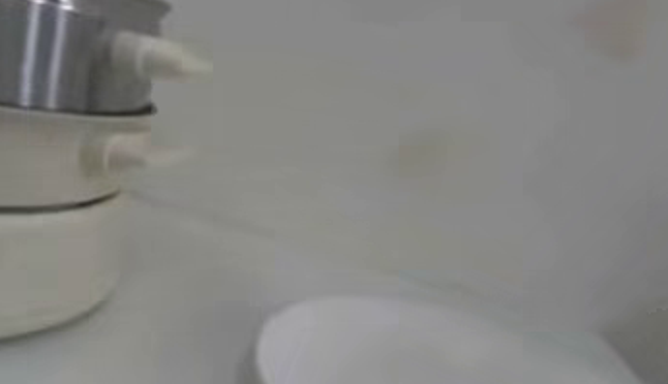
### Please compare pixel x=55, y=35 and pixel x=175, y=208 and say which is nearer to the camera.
pixel x=55, y=35

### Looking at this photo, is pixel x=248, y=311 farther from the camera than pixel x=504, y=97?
no

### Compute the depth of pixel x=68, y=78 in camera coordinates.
0.352 m

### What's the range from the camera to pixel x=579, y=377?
0.533 m

